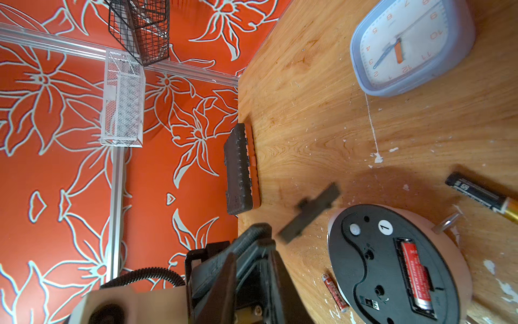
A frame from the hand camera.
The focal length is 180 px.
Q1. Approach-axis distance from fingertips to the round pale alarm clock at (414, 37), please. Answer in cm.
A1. 14.5 cm.

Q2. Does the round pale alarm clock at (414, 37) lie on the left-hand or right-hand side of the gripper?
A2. Right.

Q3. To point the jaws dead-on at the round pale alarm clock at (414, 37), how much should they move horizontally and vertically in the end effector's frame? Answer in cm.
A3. Right by 15.6 cm, then up by 10.7 cm.

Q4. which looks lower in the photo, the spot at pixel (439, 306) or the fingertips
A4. The spot at pixel (439, 306).

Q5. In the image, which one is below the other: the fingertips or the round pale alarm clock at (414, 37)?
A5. The fingertips.

